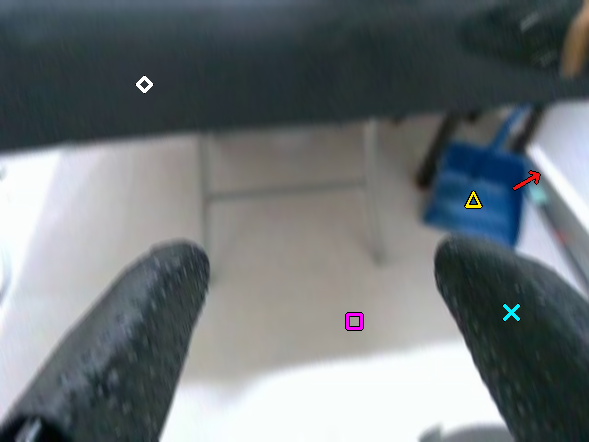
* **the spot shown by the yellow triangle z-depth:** 976 mm
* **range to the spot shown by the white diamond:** 309 mm
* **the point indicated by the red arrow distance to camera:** 960 mm
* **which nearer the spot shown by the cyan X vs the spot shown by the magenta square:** the spot shown by the cyan X
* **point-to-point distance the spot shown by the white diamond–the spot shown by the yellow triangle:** 881 mm
